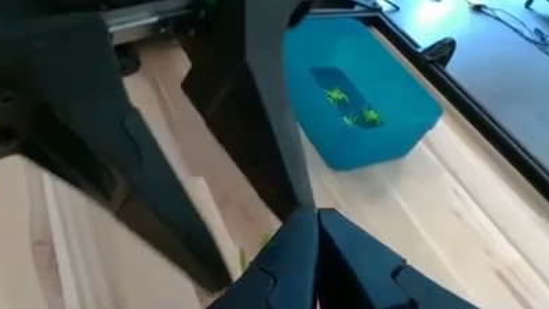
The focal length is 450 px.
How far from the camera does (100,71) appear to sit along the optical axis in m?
0.11

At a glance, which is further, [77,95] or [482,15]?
[482,15]

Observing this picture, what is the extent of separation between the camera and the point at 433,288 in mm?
66

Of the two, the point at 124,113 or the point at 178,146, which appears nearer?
the point at 124,113

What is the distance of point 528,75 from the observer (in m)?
2.74

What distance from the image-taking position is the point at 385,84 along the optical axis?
52.9 cm

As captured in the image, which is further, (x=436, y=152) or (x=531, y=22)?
(x=531, y=22)

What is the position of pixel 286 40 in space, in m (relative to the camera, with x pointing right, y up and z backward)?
(0.014, 0.136, -0.530)

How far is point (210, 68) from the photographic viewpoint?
148mm

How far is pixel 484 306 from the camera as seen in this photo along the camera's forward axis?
0.39 meters

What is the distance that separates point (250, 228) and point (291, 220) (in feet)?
0.98

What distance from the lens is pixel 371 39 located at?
0.54m

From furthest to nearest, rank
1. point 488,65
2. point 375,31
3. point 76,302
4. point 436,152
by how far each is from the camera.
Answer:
1. point 488,65
2. point 375,31
3. point 436,152
4. point 76,302

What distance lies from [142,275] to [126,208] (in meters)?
0.25

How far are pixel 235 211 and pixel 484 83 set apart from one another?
253.9cm

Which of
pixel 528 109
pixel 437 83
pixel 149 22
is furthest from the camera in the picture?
pixel 528 109

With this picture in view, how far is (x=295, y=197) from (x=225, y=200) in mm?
283

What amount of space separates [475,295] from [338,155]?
0.582ft

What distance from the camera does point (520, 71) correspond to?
2.76m

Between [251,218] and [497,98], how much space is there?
245.5 centimetres

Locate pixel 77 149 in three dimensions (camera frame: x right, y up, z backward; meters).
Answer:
(-0.047, 0.001, -0.106)

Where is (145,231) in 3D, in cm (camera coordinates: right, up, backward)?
(-3.2, -1.9, -11.1)

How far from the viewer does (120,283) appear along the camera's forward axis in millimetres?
332
